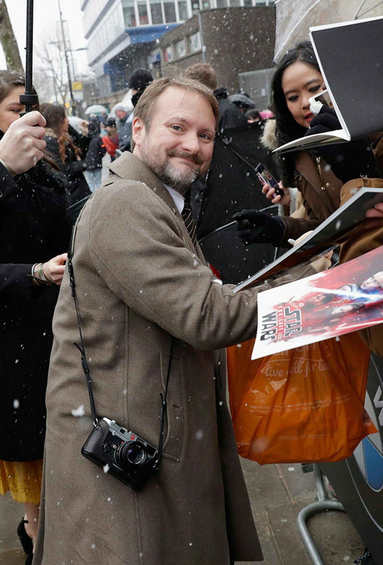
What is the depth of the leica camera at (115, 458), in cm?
164.6
